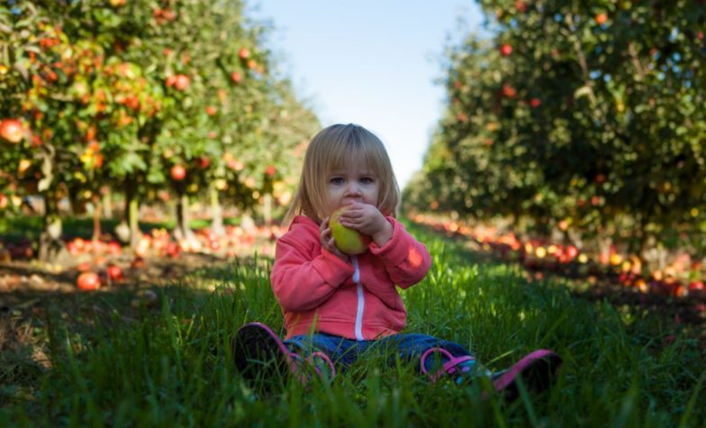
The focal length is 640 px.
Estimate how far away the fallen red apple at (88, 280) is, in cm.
573.4
